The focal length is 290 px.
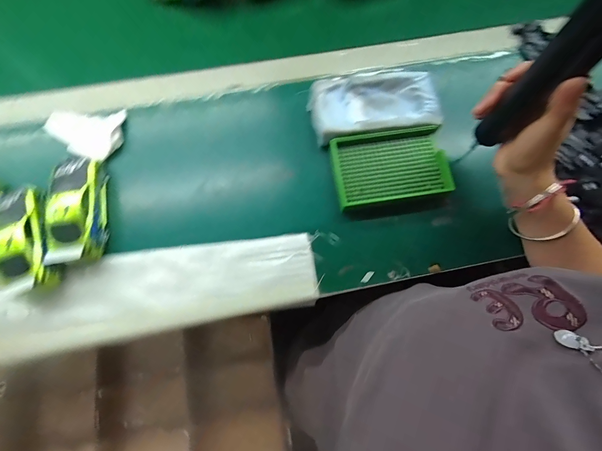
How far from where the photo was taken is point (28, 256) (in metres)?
0.313

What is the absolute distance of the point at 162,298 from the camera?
334 millimetres

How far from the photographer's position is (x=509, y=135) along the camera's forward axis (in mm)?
320

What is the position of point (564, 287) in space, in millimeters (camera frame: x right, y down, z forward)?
(192, 45, 209)

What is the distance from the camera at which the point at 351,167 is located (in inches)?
14.46

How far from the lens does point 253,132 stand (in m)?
0.483

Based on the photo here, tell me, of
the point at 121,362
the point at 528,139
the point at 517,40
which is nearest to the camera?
the point at 528,139

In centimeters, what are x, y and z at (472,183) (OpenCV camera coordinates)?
(21.8, -5.4, 36.6)

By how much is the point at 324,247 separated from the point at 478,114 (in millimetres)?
231

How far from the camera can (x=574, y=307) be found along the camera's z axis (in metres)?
0.197

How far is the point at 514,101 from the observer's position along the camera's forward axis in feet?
0.953

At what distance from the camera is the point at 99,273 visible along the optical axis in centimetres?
33.5

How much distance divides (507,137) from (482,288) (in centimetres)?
20.4

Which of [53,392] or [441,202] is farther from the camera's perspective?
[53,392]

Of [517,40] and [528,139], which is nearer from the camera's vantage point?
[528,139]

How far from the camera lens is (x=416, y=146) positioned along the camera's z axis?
1.226ft

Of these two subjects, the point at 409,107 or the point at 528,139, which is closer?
the point at 528,139

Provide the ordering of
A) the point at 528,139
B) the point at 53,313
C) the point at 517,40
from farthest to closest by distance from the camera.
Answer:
the point at 517,40, the point at 53,313, the point at 528,139

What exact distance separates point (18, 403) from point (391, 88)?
77.6 centimetres

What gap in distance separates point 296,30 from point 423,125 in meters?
0.434

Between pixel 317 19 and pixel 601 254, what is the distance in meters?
0.596

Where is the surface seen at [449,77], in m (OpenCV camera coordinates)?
(0.241, -0.241, 0.466)

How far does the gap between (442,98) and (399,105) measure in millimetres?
244
